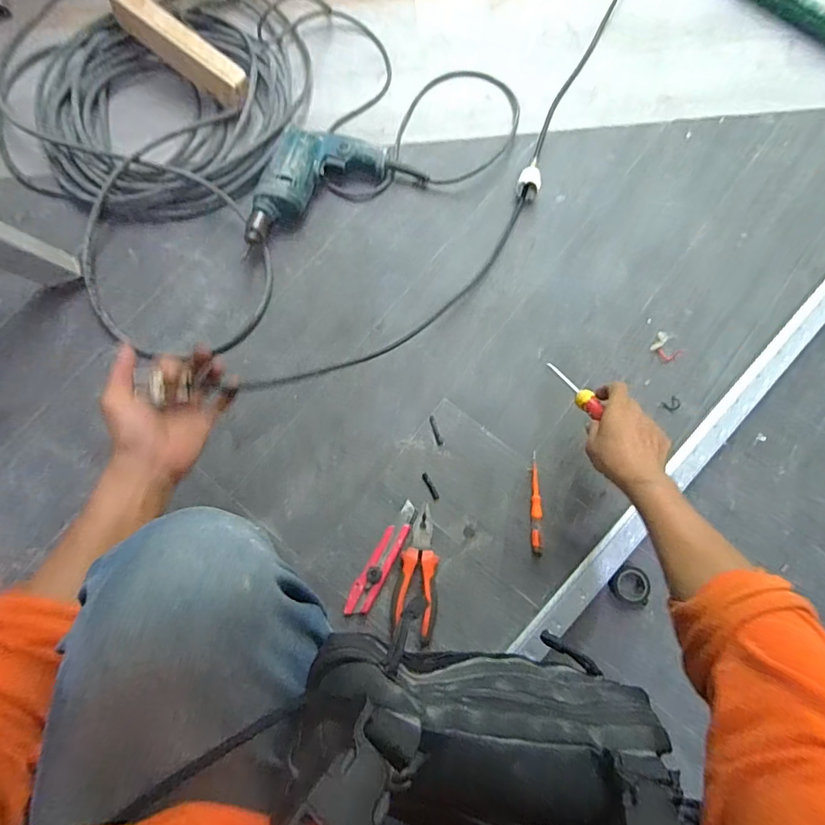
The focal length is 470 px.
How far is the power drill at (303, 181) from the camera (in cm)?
74.4
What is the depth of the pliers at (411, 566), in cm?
63.9
